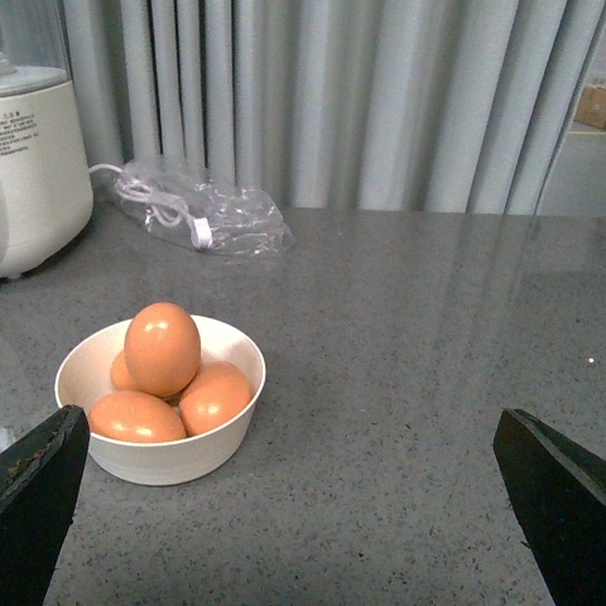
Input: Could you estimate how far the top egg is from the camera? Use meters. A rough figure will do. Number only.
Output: 0.27
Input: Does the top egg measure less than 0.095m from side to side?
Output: yes
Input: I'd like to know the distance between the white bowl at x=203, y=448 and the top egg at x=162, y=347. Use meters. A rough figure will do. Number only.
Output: 0.06
